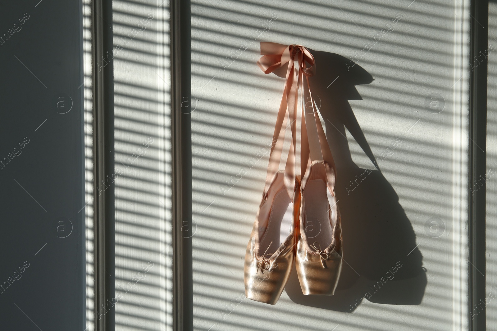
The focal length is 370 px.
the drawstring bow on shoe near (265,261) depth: 23.9 in
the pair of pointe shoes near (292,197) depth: 24.2 in
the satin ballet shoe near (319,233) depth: 25.1 in
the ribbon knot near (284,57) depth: 24.7 in
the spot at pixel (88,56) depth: 25.3 in
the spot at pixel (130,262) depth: 25.4 in
